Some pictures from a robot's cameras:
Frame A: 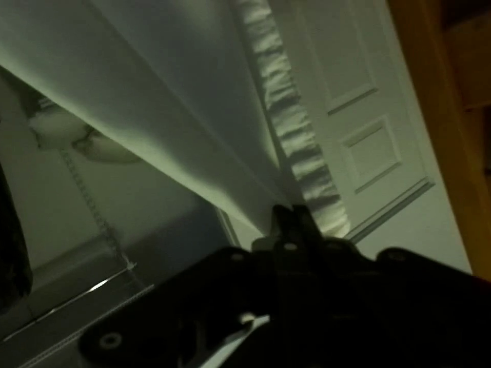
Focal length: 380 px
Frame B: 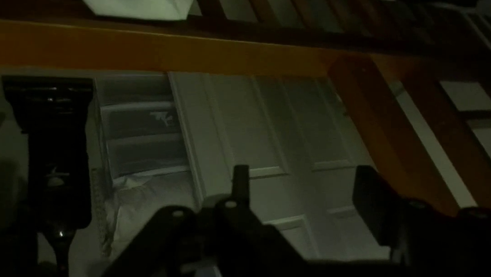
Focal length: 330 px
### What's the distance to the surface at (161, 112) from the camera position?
Depth: 163 centimeters.

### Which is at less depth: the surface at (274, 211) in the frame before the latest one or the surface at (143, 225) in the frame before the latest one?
The surface at (274, 211) in the frame before the latest one, by the look of it.

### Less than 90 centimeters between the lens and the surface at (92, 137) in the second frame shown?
No.

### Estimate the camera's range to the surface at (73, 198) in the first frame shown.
The surface at (73, 198) in the first frame shown sits about 156 centimeters away.

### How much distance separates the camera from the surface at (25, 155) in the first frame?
That's 152 centimeters.

